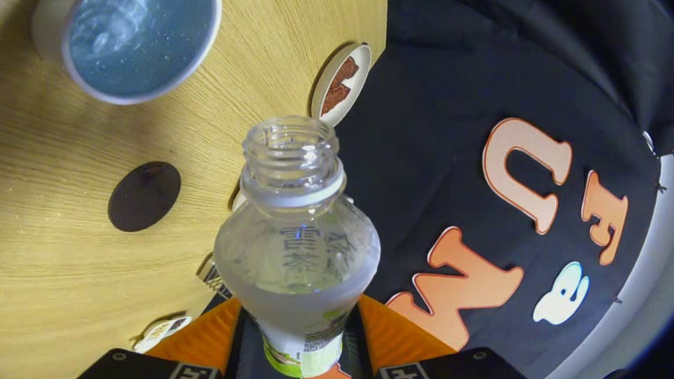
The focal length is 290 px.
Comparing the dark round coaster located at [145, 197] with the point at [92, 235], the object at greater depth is the dark round coaster located at [145, 197].
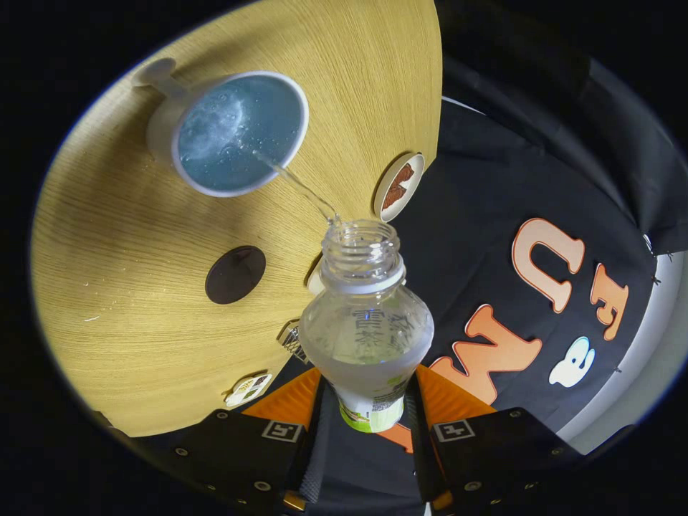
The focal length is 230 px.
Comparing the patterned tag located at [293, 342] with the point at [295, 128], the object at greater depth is the patterned tag located at [293, 342].
